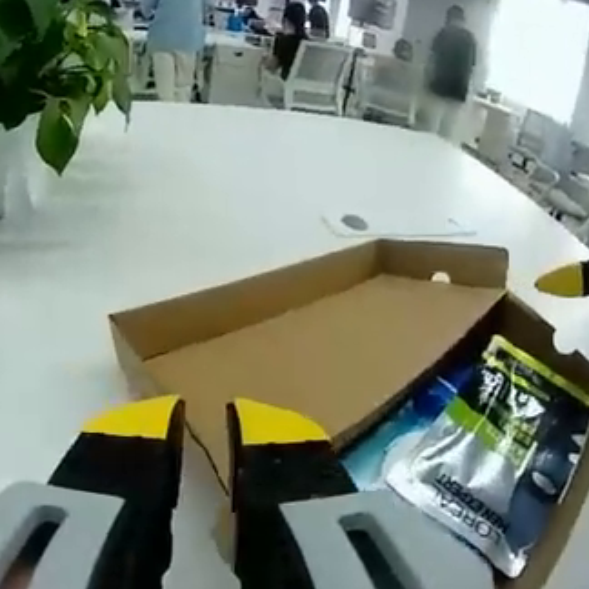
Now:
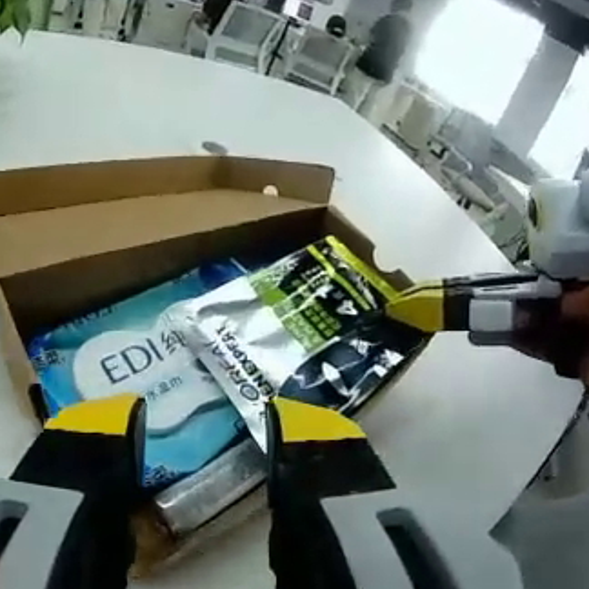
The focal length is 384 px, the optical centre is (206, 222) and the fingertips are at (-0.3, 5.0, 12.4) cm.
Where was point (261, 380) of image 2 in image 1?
[489, 513]
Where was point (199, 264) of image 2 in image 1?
[411, 394]
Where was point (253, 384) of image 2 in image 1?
[483, 519]
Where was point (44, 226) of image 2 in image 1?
[218, 361]
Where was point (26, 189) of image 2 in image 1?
[187, 321]
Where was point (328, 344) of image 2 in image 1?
[530, 453]
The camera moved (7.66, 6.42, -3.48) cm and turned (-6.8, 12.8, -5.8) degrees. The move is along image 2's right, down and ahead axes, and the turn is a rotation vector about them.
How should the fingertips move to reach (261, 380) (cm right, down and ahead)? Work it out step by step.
Match in image 1: (489, 513)
Lens distortion: too large to triangulate
Depth by eye ≈ 21.2 cm
Right of the camera ≈ 3.3 cm
Down from the camera ≈ 9.3 cm
Offset = (right, down, depth) − fingertips = (3.3, 9.3, 21.2) − (-0.3, 5.0, 12.4) = (3.6, 4.3, 8.8) cm
Is that point where the fingertips would close? no
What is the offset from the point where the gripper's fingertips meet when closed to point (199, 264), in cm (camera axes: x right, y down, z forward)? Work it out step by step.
Match in image 1: (411, 394)
Lens distortion: too large to triangulate
Depth by eye ≈ 27.2 cm
Right of the camera = (x − centre x) × depth ÷ focal length = (199 − 206) × 27.2 ÷ 384 = -0.5 cm
Down from the camera = (y − centre y) × depth ÷ focal length = (264 − 222) × 27.2 ÷ 384 = 3.0 cm
Offset = (right, down, depth) − fingertips = (-0.5, 3.0, 27.2) − (-0.3, 5.0, 12.4) = (-0.2, -2.0, 14.8) cm
Is that point where the fingertips would close? no
